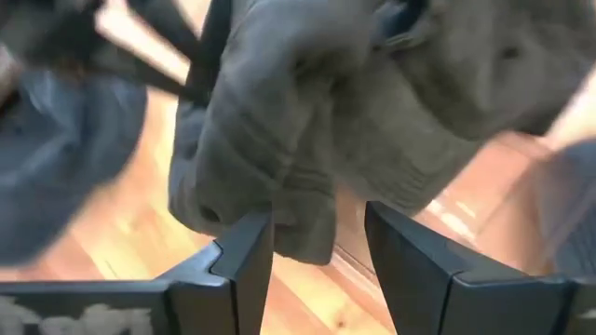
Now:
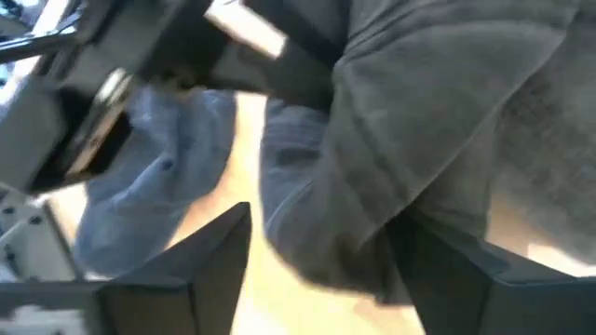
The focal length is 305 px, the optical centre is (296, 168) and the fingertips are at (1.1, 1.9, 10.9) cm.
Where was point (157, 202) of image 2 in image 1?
[56, 184]
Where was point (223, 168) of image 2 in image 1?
[129, 154]
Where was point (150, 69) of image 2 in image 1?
[41, 53]
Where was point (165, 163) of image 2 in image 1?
[67, 146]
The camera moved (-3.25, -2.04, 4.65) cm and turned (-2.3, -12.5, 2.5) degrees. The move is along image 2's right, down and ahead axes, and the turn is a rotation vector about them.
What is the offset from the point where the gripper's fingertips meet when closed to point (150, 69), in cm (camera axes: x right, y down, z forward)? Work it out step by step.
In image 1: (41, 53)
Lens distortion: small, but the parallax is too slight for a reliable depth
Depth ~ 9.0 cm
Right of the camera = (x - centre x) * depth / focal length = (150 - 296) * 9.0 / 305 = -4.3 cm
Down from the camera = (y - centre y) * depth / focal length = (69 - 168) * 9.0 / 305 = -2.9 cm
Offset = (right, down, depth) - fingertips = (-4.3, -2.9, 9.0) - (1.1, 1.9, 10.9) = (-5.4, -4.8, -1.9) cm
Between the fingers? no
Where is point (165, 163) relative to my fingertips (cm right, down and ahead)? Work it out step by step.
In image 1: (67, 146)
Lens distortion: small
Without the rotation = (67, 146) rotated by (2.3, 12.5, -2.5) degrees = (156, 145)
Parallax in y = 145 - 163 = -18 px
Pixels from centre = 145 - 168 = -23 px
Depth = (focal length * move down - pixels from centre * move ahead) / parallax = (305 * (-2.04) - (-23) * 4.65) / (-18) = (-622.2 - (-106.95)) / (-18) = -515.25 / (-18) = 28.6 cm
Right of the camera = (x - centre x) * depth / focal length = (165 - 296) * 28.6 / 305 = -12.3 cm
Down from the camera = (y - centre y) * depth / focal length = (163 - 168) * 28.6 / 305 = -0.5 cm
Offset = (right, down, depth) - fingertips = (-12.3, -0.5, 28.6) - (1.1, 1.9, 10.9) = (-13.4, -2.4, 17.7) cm
Between the fingers? no
